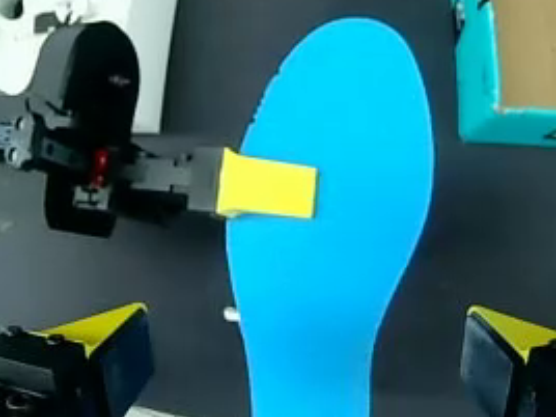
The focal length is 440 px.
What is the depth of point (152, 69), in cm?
55.3
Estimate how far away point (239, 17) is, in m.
0.606
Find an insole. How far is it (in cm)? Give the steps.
Location: (345, 115)
Edges: (227, 245), (400, 277)
Size in the image = √((400 − 227)² + (277 − 245)²) = 176 px
Real size ≈ 7.8 cm
Depth = focal length × real size / size in the image = 440 × 7.8 / 176 = 19.5 cm
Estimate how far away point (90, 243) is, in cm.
57.7
